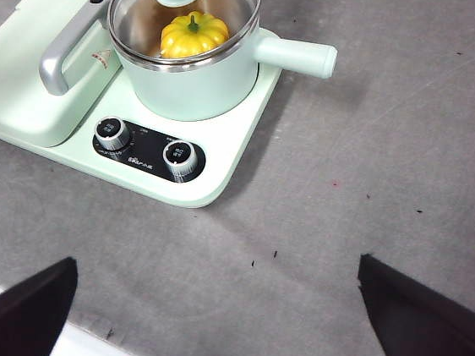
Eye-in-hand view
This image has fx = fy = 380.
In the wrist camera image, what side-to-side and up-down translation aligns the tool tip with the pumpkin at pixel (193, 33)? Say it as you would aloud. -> Left: three centimetres and up: seven centimetres.
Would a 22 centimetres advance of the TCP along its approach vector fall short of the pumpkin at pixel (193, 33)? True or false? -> True.
